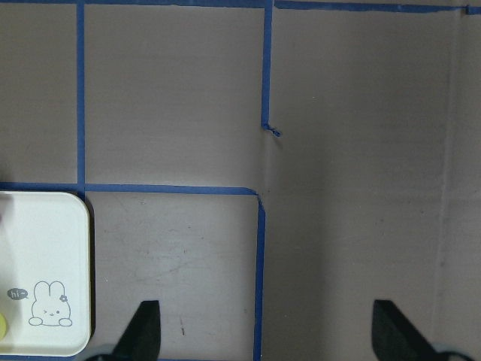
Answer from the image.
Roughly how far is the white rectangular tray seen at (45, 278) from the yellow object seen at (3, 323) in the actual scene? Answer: 3.3 inches
